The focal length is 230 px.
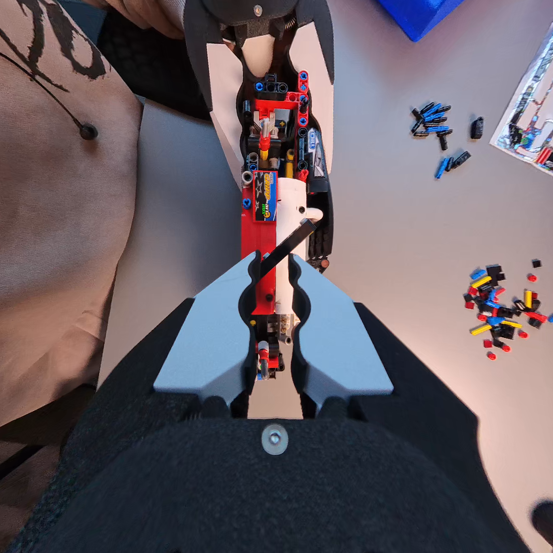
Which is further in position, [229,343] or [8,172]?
[8,172]

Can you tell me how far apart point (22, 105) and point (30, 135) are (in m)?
0.021

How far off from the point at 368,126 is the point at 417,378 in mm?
306

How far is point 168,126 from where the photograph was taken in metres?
0.277

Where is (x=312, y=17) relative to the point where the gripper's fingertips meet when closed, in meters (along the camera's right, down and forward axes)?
(0.026, -0.172, 0.015)

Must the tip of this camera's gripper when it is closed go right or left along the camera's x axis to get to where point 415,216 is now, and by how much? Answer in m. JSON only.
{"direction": "right", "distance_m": 0.168}

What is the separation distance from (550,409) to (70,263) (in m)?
0.564

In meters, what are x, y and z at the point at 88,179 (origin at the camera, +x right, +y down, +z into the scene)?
(-0.184, -0.095, 0.227)

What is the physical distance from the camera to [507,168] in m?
0.280

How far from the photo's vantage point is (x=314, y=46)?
0.567 feet

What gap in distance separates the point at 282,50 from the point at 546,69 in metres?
0.337

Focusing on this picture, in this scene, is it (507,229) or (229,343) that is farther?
(507,229)

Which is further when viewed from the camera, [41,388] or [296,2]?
[41,388]

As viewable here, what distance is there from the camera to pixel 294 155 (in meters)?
0.179

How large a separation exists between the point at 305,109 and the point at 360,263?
0.173 metres

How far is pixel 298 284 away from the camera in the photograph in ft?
0.342

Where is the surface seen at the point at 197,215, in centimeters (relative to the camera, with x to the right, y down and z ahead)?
(-9.5, -7.3, 27.8)

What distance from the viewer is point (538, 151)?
28.0 cm

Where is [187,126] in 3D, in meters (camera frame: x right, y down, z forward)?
(-0.106, -0.179, 0.277)

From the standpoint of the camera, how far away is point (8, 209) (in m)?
0.177

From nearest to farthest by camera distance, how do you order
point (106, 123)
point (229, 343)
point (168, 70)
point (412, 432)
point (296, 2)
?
1. point (412, 432)
2. point (229, 343)
3. point (296, 2)
4. point (106, 123)
5. point (168, 70)

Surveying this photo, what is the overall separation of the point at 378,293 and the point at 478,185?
178 millimetres

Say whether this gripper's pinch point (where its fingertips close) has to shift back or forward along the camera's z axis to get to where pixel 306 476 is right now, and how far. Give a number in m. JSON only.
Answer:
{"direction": "back", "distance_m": 0.108}

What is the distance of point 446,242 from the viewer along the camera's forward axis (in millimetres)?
281

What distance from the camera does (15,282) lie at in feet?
0.620

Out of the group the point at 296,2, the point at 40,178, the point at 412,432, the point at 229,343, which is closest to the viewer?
the point at 412,432

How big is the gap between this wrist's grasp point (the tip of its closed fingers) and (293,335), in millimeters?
71
